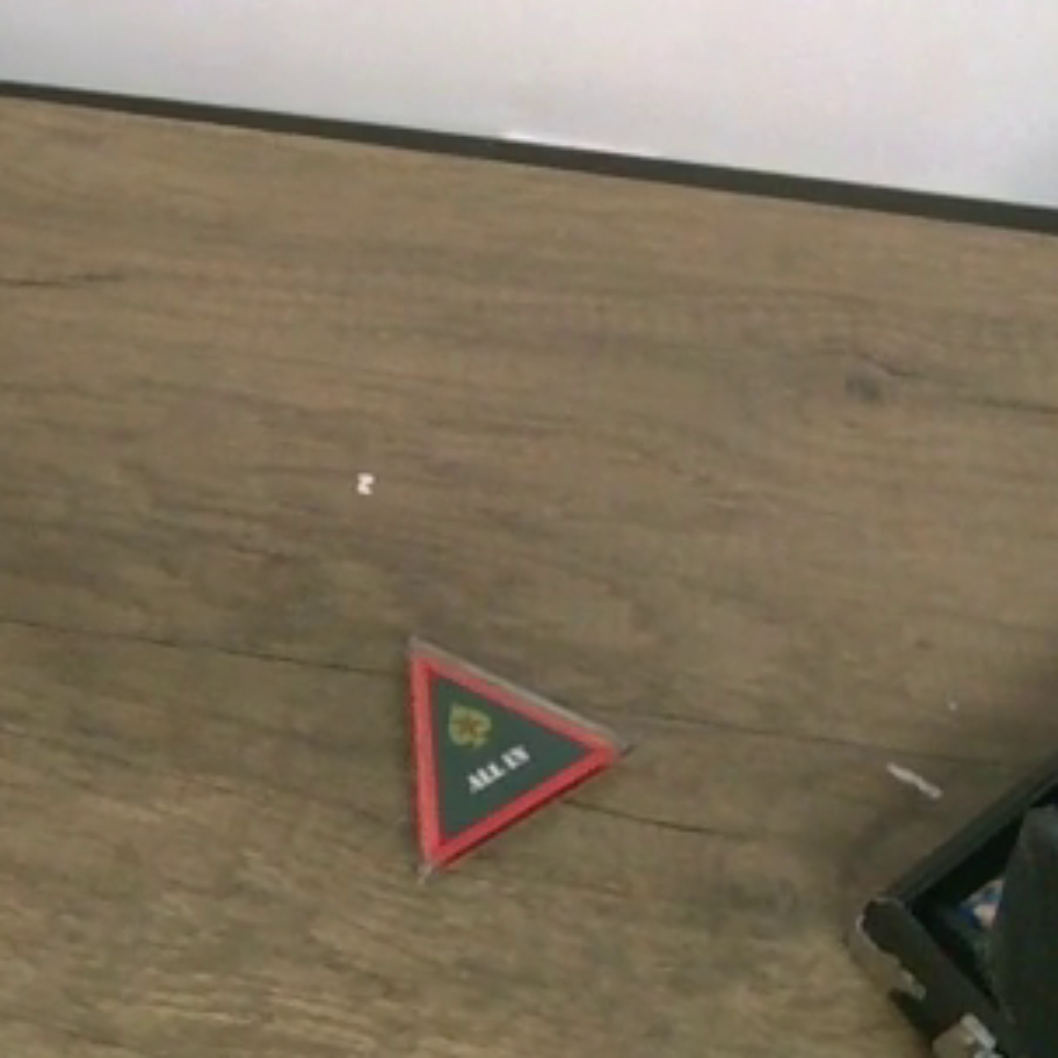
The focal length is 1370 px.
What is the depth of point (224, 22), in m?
0.550
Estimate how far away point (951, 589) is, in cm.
41.8
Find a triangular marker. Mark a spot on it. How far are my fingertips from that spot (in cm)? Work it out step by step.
Where the fingertips would meet: at (370, 909), depth ≈ 9.5 cm
Triangular marker: at (499, 749), depth ≈ 37.7 cm
Ahead = object depth − fingertip depth = 37.7 − 9.5 = 28.2 cm
Right of the fingertips ≈ 3.7 cm
Down from the fingertips ≈ 5.9 cm
Straight-line distance = √(ahead² + right² + down²) = √(28.2² + 3.7² + 5.9²) = 29.0 cm
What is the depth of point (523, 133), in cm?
56.7
